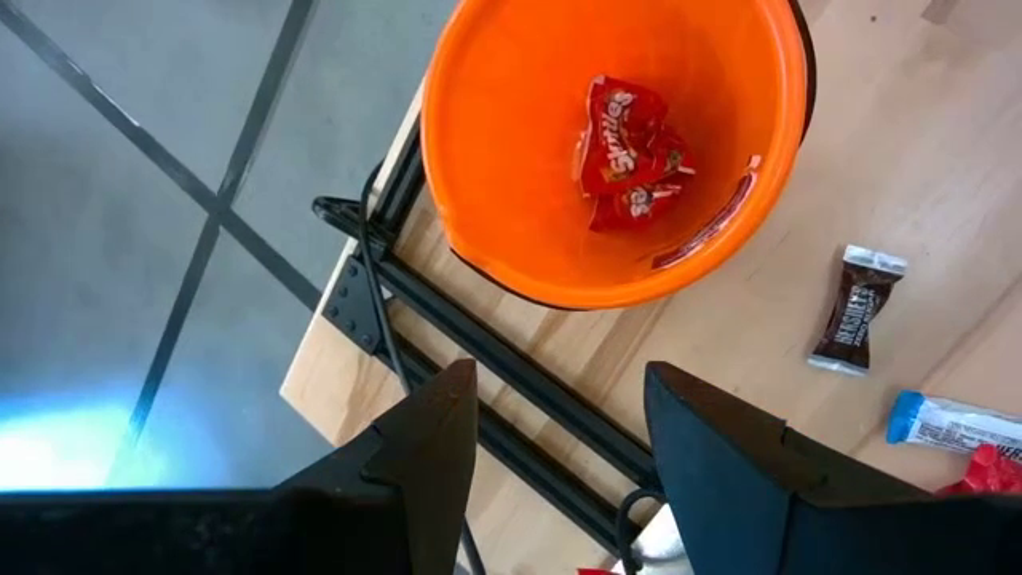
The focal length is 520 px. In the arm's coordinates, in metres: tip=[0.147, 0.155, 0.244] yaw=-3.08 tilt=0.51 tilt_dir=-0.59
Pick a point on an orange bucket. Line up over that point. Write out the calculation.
Orange bucket: pixel (719, 53)
Where the gripper would land: (688, 303)
Error right in the picture ≈ 0.022 m
Error up in the picture ≈ 0.126 m
Picture right, in the arm's axes = (cos(yaw), sin(yaw)) = (cos(-3.08), sin(-3.08)) = (-0.998, -0.062)
Picture up, in the arm's axes = (-sin(yaw), cos(yaw)) = (0.062, -0.998)
Move = error right * picture right + error up * picture up = 0.022 * (-0.998, -0.062) + 0.126 * (0.062, -0.998) = (-0.014, -0.127) m
Goal = tip + move = (0.147, 0.155) + (-0.014, -0.127) = (0.133, 0.028) m
Length of the move = sqrt((-0.014)^2 + (-0.127)^2) = 0.128 m
Already lined up (within 0.02 m)? 0.128 >= 0.02, so no
